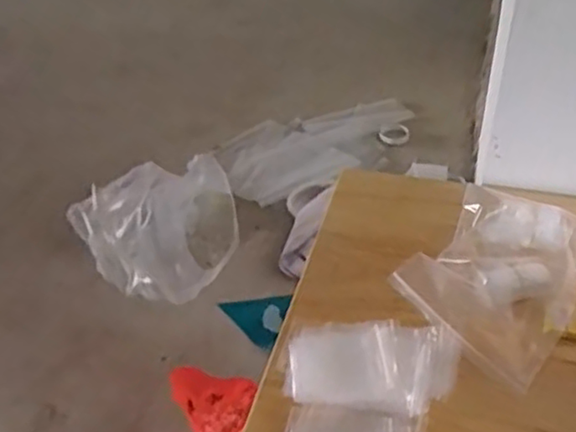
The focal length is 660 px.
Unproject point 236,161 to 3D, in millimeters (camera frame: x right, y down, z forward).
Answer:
(-128, -144, 1802)

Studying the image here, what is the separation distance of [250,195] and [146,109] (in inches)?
16.85

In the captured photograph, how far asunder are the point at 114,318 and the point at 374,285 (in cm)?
87.9

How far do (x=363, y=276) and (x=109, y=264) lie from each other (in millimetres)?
869

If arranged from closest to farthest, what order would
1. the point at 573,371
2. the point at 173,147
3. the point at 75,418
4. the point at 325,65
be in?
the point at 573,371 → the point at 75,418 → the point at 173,147 → the point at 325,65

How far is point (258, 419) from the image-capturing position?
0.65 meters

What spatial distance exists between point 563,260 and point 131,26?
1659 millimetres

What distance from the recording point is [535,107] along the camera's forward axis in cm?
79.9

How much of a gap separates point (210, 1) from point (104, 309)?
3.667 feet

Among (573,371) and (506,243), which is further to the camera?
(506,243)

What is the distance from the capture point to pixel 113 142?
189.9cm

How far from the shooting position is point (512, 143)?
0.82 metres

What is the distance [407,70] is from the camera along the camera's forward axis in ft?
6.90

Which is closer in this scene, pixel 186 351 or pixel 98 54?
pixel 186 351

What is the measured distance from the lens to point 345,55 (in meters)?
2.10

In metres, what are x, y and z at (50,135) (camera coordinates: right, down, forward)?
(-0.635, -0.220, 1.960)

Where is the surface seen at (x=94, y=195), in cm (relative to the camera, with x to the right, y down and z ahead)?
(-38.3, -4.0, 143.6)

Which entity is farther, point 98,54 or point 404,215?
point 98,54

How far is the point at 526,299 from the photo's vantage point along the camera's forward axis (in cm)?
68.9

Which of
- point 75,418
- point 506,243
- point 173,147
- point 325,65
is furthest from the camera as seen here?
point 325,65

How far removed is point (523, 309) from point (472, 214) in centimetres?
15.2

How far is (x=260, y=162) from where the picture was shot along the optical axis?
1775 mm

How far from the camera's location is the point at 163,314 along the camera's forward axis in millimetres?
1405
